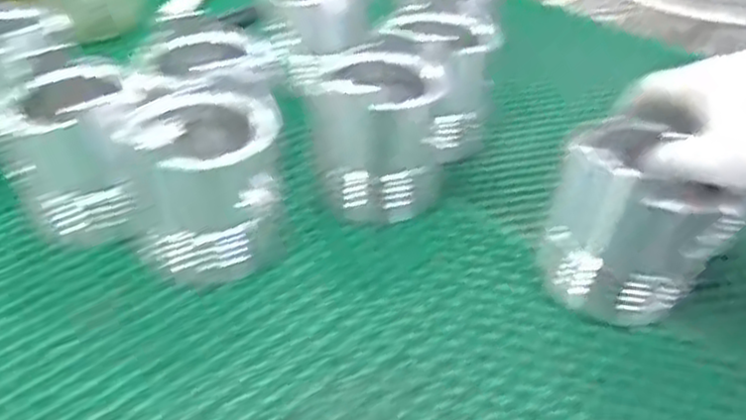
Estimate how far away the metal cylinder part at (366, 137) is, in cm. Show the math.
Edges: (375, 51), (375, 223)
Physical size ≈ 11.4 cm
Apparent size = 223 − 51 = 172 px
Focal length ≈ 770 px
Distance = focal length × physical size / apparent size = 770 × 11.4 / 172 = 51.0 cm
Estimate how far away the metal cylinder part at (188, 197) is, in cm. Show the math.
Edges: (201, 89), (201, 285)
Physical size ≈ 11.7 cm
Apparent size = 285 − 89 = 196 px
Distance = focal length × physical size / apparent size = 770 × 11.7 / 196 = 46.0 cm
